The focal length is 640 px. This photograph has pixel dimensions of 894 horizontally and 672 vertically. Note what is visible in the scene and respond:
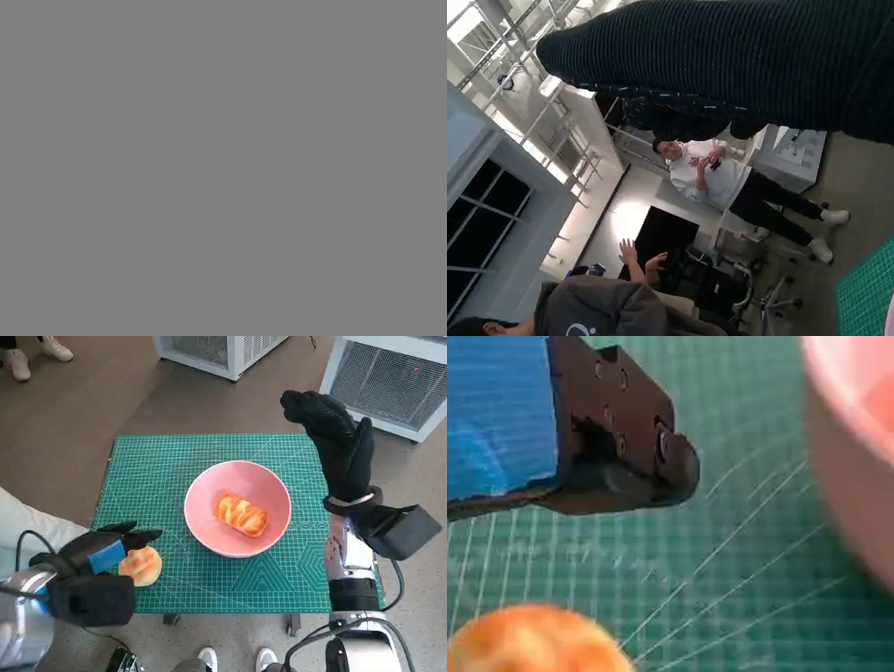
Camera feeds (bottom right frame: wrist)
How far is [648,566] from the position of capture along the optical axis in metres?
0.274

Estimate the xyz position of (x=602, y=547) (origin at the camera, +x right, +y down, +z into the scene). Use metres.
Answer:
(-0.030, 0.019, 0.281)

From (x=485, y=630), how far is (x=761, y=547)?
0.456 feet

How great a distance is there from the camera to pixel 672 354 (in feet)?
1.260

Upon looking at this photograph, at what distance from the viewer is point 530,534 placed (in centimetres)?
28.5

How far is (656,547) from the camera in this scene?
282 millimetres

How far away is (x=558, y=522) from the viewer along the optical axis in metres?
0.291

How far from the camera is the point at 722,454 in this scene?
32.6cm

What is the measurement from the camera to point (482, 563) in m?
0.272

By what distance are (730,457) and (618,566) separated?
8.6 cm

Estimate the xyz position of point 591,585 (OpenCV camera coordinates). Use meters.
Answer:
(-0.033, 0.034, 0.266)

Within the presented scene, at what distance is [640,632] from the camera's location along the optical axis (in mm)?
251

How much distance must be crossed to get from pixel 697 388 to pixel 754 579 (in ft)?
0.430

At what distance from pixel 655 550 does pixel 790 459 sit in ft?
0.285

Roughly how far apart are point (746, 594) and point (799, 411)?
122 millimetres

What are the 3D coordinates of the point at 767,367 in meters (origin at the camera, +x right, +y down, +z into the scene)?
(0.051, -0.073, 0.376)

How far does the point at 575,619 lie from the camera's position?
0.633 ft

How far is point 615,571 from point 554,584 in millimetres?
27
